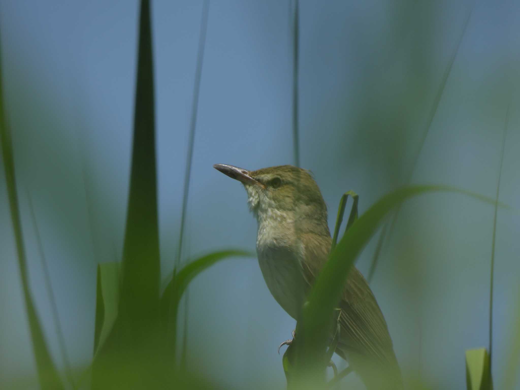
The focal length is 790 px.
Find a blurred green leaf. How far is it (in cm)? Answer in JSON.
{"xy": [181, 286], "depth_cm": 37.2}
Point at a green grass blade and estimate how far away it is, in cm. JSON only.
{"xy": [339, 274], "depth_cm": 35.4}
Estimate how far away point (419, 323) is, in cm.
33.7
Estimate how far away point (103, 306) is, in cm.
36.1
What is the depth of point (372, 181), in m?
0.368
